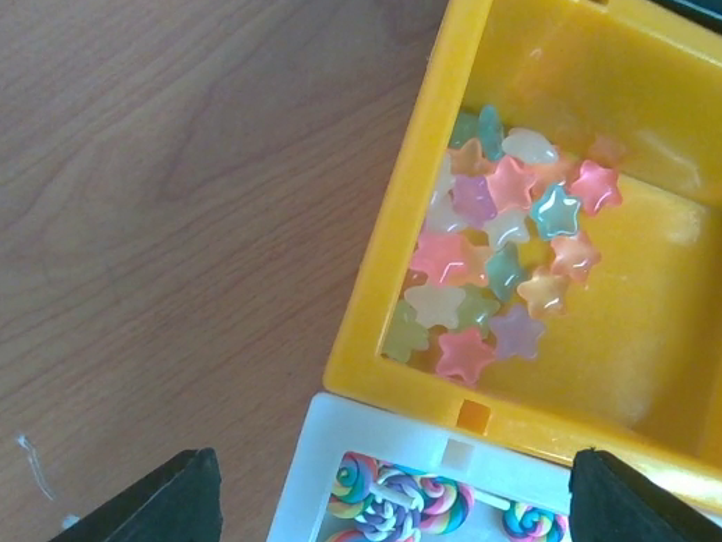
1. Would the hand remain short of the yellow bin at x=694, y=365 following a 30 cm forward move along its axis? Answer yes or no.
no
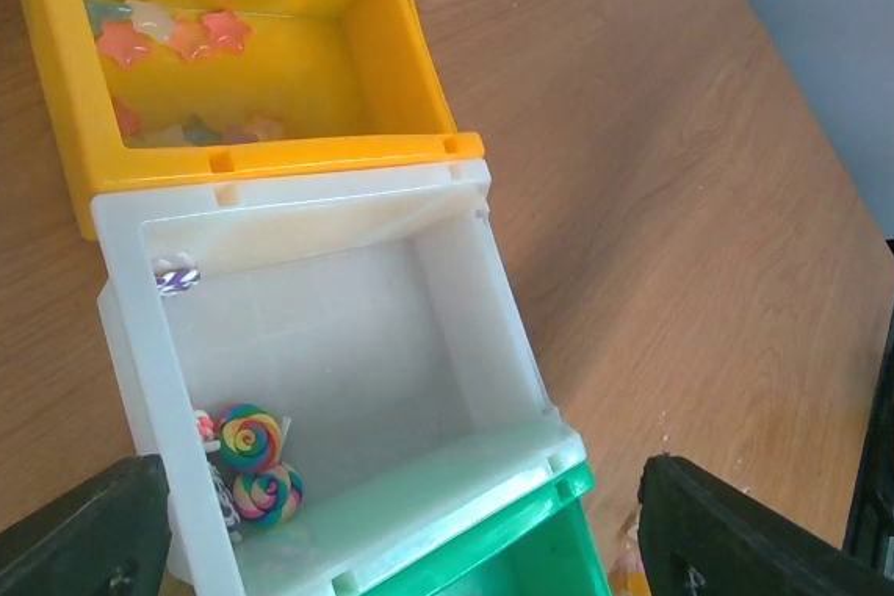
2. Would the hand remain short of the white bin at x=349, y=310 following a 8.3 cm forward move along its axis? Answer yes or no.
yes
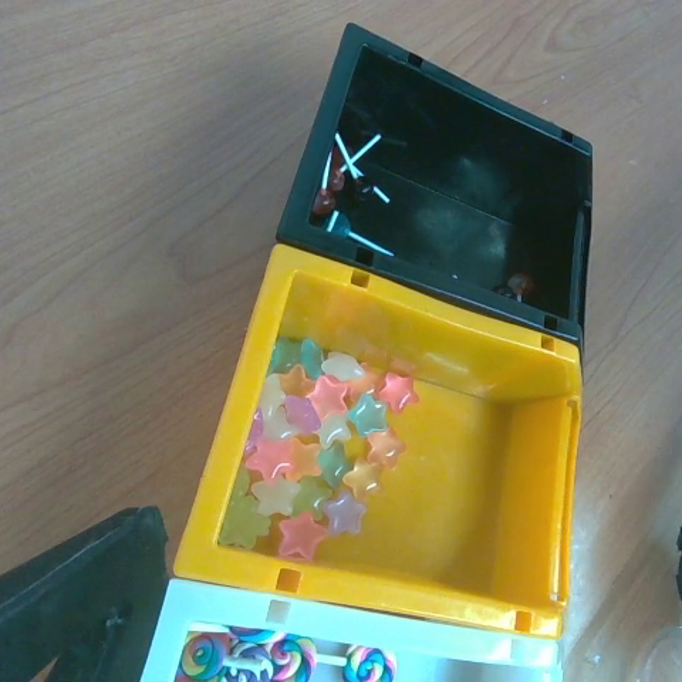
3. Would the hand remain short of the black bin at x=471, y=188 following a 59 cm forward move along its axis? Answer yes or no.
no
